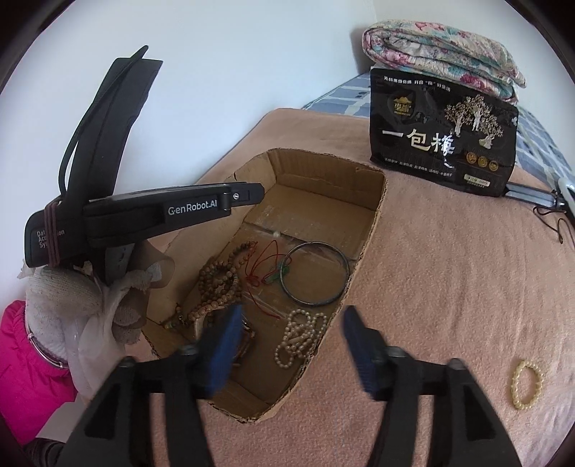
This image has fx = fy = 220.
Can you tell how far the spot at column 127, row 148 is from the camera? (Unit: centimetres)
Roughly 26.0 cm.
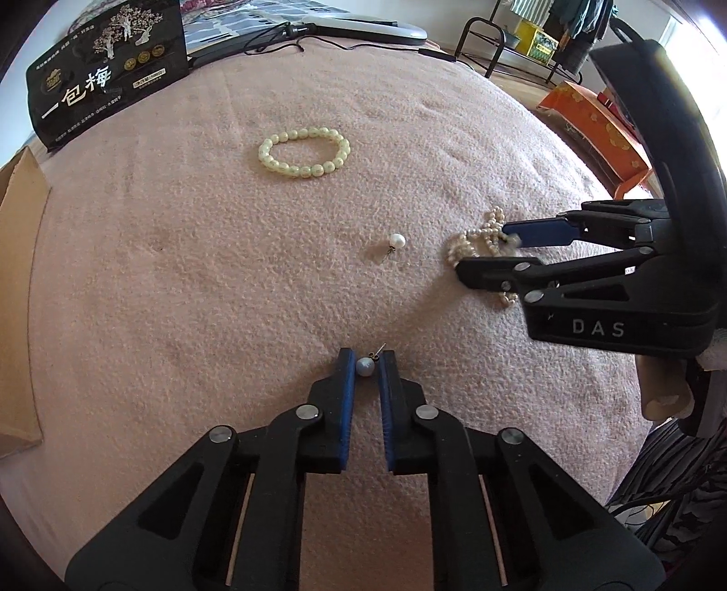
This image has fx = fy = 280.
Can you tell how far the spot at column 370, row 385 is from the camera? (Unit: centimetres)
Roughly 11.8 cm.
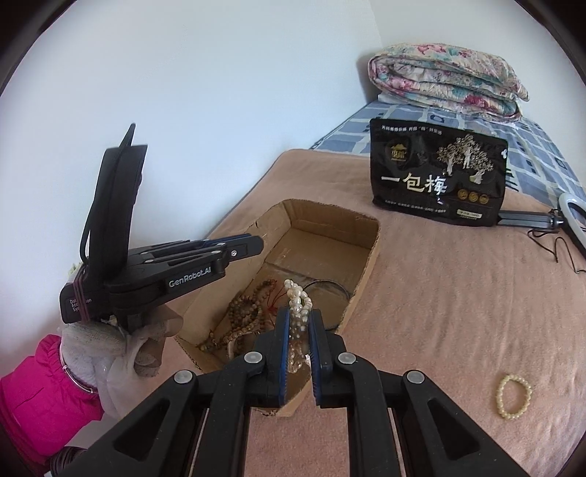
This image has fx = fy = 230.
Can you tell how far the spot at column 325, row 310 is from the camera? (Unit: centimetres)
Roughly 27.6 cm.
